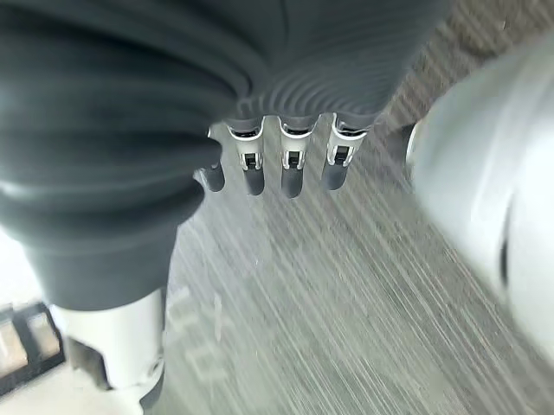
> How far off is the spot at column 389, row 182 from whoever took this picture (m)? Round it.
0.56 meters
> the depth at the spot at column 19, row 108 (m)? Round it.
0.04 meters
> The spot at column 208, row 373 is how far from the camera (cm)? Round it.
100 centimeters
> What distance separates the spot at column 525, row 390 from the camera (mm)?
523 millimeters
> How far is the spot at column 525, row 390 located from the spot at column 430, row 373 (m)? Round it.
0.16 meters
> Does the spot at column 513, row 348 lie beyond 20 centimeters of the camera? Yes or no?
yes
